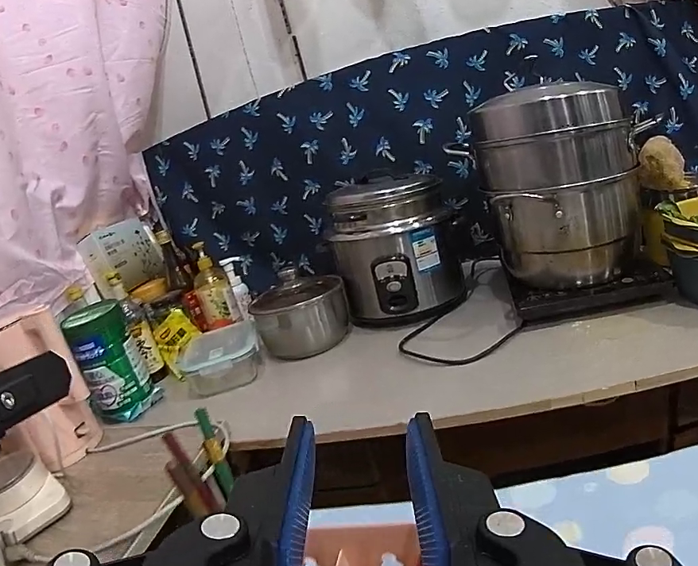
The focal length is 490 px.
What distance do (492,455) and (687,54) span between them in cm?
95.6

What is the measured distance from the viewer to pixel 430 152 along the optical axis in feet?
3.530

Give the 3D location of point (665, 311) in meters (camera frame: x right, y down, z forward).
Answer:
(0.504, 0.039, 0.672)

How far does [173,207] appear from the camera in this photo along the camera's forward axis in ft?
4.147

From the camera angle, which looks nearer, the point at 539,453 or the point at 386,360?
the point at 539,453

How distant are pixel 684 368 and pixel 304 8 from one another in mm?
1159

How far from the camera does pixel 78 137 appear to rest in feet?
3.176

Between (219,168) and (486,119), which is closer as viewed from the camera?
(486,119)

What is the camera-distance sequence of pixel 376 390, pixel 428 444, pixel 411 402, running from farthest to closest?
pixel 376 390
pixel 411 402
pixel 428 444

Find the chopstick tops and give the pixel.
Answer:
[183,467]

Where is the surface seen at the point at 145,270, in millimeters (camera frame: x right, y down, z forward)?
(-511, -36, 1171)

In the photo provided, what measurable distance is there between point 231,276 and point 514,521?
111.4cm

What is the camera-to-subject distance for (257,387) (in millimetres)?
830

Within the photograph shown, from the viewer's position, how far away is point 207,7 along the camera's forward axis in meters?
1.168

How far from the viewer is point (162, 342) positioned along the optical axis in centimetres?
100.3

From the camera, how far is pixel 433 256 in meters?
0.887

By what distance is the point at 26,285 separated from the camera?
2.640 feet

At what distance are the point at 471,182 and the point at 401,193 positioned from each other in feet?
0.980
